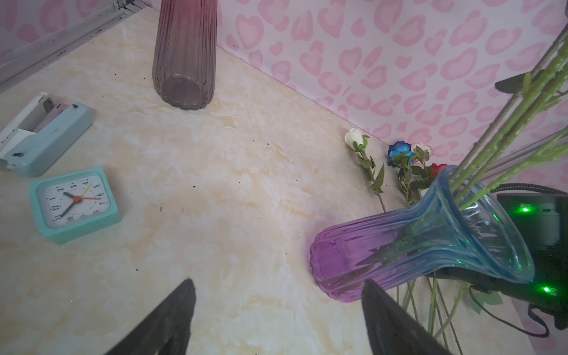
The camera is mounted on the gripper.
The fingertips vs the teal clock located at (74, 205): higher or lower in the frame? The fingertips are lower in the frame.
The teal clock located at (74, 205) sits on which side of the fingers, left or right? I'd say left.
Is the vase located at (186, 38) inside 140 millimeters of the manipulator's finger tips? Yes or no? No.
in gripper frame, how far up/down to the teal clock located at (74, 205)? The gripper should go 3.1 centimeters down.
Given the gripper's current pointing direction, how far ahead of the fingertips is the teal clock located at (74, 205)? Approximately 11.7 centimeters.
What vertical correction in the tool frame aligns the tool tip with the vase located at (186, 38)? The gripper should go 12.6 centimeters up.
